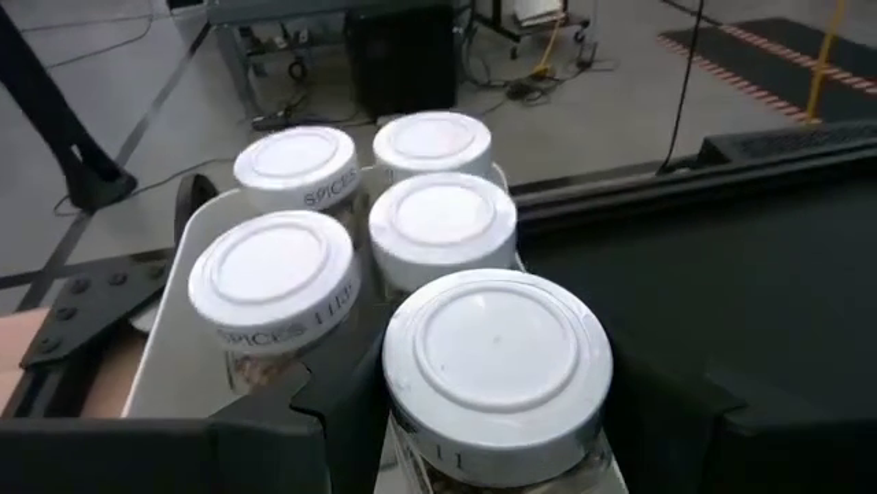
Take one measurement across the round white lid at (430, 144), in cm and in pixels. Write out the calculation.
Actual size: about 4.2 cm
Opposite edges: (373, 146), (489, 143)
Size in pixels = sqrt((489 - 373)^2 + (146 - 143)^2) = 116 px
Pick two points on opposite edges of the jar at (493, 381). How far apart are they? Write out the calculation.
Actual size: about 4.1 cm
Opposite edges: (387, 381), (609, 381)
Size in pixels = 609 - 387 = 222 px
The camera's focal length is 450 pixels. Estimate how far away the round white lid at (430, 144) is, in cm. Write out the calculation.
Depth = focal length * actual size / size in pixels = 450 * 4.2 / 116 = 16.3 cm
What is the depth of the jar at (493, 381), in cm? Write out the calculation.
Depth = focal length * actual size / size in pixels = 450 * 4.1 / 222 = 8.3 cm
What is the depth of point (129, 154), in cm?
221.1
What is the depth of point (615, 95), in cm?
235.6
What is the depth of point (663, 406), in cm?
7.0
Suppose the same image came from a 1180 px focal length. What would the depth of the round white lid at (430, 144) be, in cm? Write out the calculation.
Depth = focal length * actual size / size in pixels = 1180 * 4.2 / 116 = 42.7 cm
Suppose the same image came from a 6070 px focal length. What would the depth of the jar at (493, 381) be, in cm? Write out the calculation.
Depth = focal length * actual size / size in pixels = 6070 * 4.1 / 222 = 112.1 cm
